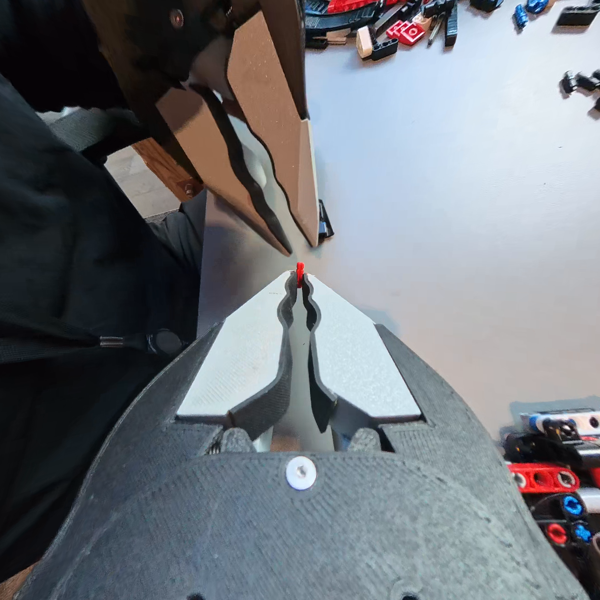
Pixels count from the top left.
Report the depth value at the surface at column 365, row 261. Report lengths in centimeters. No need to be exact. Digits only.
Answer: 17
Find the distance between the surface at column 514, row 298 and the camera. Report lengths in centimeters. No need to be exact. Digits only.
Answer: 14
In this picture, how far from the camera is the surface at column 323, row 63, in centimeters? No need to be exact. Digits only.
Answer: 25
